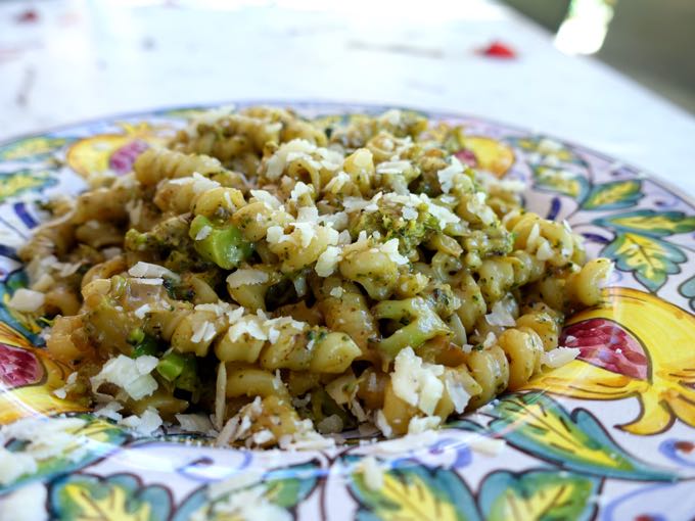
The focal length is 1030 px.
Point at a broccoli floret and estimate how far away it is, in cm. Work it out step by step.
Location: (397, 227)
Endpoints: (355, 221), (436, 231)
Apparent size = √((436 − 355)² + (231 − 221)²) = 82 px
Actual size ≈ 2.3 cm
Distance = focal length × actual size ÷ apparent size = 1030 × 2.3 ÷ 82 = 28.9 cm
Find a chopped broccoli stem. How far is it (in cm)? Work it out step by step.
Location: (219, 243)
Endpoints: (190, 226), (247, 257)
Apparent size = √((247 − 190)² + (257 − 226)²) = 65 px
Actual size ≈ 1.8 cm
Distance = focal length × actual size ÷ apparent size = 1030 × 1.8 ÷ 65 = 28.5 cm
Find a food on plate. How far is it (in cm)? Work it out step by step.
Location: (305, 279)
Endpoints: (14, 295), (607, 275)
Apparent size = √((607 − 14)² + (295 − 275)²) = 593 px
Actual size ≈ 16.5 cm
Distance = focal length × actual size ÷ apparent size = 1030 × 16.5 ÷ 593 = 28.7 cm
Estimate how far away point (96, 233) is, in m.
0.34
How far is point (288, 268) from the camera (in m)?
0.28
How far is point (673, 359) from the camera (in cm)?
27.3
